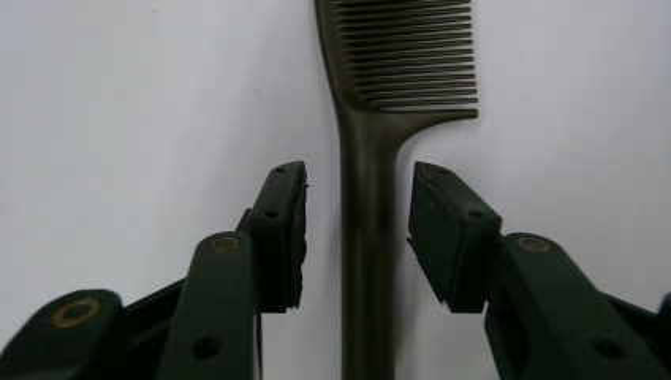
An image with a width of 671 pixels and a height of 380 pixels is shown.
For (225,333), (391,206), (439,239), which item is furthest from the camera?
(391,206)

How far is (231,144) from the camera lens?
129 mm

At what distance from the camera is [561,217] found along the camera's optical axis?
107mm

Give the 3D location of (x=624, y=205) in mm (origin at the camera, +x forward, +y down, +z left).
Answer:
(103, 5, -88)

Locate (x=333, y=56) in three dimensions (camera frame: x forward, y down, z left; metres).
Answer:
(0.104, -0.041, 0.000)

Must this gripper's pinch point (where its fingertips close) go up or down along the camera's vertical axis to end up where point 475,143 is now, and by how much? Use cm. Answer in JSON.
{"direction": "up", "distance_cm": 2.2}

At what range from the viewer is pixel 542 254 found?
65 mm

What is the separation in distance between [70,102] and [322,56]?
0.362 feet

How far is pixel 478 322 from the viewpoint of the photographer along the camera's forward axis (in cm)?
11.5

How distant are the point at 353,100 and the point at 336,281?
65mm

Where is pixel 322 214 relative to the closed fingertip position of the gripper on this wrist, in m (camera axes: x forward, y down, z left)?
(0.011, 0.002, 0.015)

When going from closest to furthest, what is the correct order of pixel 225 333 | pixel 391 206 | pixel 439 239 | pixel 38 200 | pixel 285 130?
pixel 225 333 < pixel 439 239 < pixel 391 206 < pixel 285 130 < pixel 38 200

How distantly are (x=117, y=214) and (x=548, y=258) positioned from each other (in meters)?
0.153

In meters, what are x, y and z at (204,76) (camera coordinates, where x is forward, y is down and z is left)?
(0.129, -0.042, 0.049)

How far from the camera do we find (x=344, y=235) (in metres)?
0.103

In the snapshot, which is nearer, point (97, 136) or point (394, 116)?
point (394, 116)

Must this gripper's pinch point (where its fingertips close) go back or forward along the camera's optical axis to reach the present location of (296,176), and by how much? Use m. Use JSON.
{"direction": "back", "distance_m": 0.017}

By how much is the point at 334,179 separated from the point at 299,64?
0.043 m

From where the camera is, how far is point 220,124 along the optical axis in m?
0.129

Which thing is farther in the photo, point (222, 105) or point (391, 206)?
point (222, 105)

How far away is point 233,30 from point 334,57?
0.153ft

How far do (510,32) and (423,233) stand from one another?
0.070 meters

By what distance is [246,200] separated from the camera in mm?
130

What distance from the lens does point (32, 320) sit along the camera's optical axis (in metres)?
0.054

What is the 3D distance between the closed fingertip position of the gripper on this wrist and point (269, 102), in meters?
0.052

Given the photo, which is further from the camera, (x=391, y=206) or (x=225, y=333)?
(x=391, y=206)

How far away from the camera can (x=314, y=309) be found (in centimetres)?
12.8
